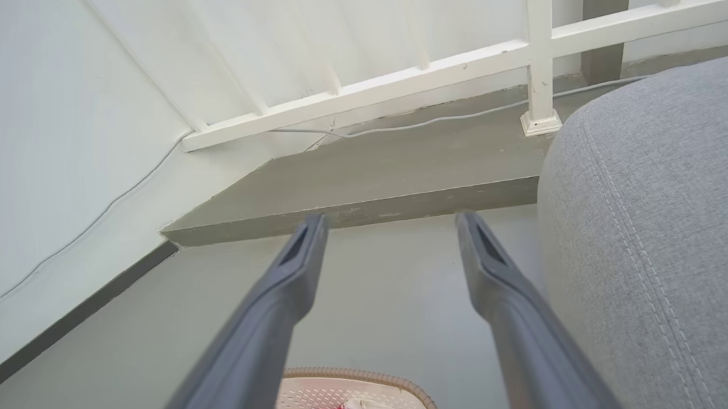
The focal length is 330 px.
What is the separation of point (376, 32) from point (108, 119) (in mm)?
662

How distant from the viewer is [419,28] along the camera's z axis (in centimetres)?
55.7

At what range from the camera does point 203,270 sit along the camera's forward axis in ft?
2.80

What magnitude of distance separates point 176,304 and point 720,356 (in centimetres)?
92.4

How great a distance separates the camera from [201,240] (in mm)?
917

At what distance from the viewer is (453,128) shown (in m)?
0.75

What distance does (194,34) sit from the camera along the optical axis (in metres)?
0.76

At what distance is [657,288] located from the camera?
168mm

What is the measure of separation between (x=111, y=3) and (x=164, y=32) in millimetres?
106

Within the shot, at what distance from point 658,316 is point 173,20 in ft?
3.12

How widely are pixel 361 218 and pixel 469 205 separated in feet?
0.77

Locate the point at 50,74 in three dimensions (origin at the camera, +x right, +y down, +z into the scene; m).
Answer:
(-0.647, -0.269, 0.657)

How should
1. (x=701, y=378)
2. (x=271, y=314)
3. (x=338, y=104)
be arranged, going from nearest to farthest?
1. (x=271, y=314)
2. (x=701, y=378)
3. (x=338, y=104)

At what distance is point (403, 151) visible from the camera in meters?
0.76

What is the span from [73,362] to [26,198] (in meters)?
0.41

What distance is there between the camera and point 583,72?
71.5 cm

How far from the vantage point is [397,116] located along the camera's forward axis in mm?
879

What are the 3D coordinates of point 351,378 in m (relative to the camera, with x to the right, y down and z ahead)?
(-0.015, 0.203, 0.382)

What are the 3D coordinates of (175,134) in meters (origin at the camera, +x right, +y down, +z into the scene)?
(-0.479, -0.179, 0.833)

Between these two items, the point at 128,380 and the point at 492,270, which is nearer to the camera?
the point at 492,270

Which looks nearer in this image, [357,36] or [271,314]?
[271,314]

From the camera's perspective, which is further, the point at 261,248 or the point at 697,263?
the point at 261,248

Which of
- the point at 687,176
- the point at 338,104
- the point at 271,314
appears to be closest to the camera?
the point at 271,314
